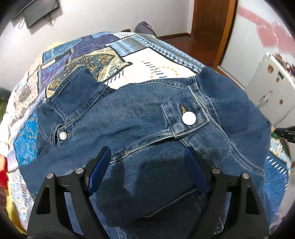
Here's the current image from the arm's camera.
* **the dark blue denim jacket at [147, 117] vs the patchwork bed cover at [103, 61] closest:** The dark blue denim jacket.
* **farther from lens, the spot at [93, 29] or the spot at [62, 96]:** The spot at [93, 29].
* **nearest to cam (the spot at [198, 46]|the spot at [121, 40]):** The spot at [121, 40].
* **deeper object, the spot at [170, 122] vs the spot at [140, 196]:** The spot at [170, 122].
